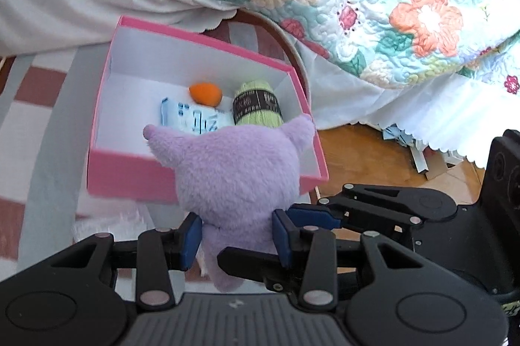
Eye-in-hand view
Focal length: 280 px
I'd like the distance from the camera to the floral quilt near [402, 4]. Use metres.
0.352 m

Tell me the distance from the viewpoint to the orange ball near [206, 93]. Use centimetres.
42.0 cm

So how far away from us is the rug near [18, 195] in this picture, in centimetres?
24.4 cm

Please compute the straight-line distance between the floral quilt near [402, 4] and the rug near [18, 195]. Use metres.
0.616 m

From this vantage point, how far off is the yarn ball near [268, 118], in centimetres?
39.7 cm

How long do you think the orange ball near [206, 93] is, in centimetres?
5.4 cm

